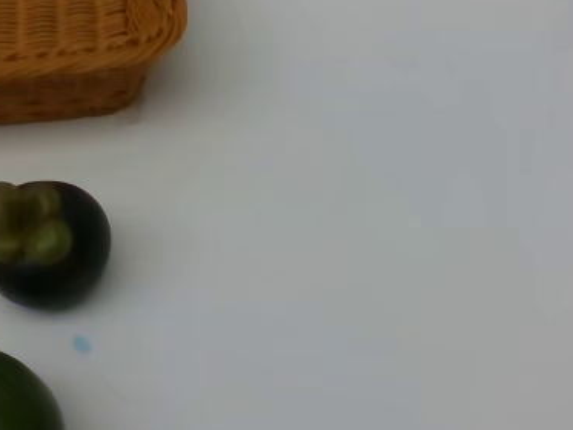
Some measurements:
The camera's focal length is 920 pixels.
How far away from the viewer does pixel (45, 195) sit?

Pixel (45, 195) sits about 424 millimeters away.

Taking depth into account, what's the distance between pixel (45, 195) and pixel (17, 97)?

107 millimeters or so.

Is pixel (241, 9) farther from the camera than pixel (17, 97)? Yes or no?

Yes

